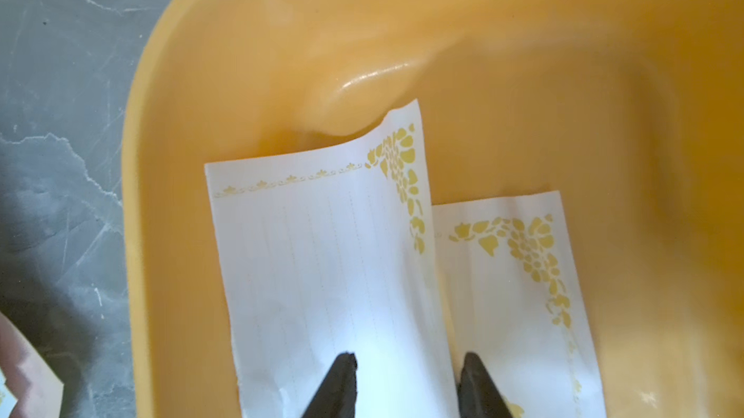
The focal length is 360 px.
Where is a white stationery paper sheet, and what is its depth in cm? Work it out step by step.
Location: (322, 219)
Endpoints: (230, 320), (439, 293)
Span in the image = √((439 − 230)² + (320 − 293)²) = 211 px
True span ≈ 7.1 cm
Depth = focal length × true span ÷ span in the image = 360 × 7.1 ÷ 211 = 12.1 cm
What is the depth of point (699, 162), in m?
0.109
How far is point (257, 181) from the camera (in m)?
0.126
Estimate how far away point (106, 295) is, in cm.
18.0
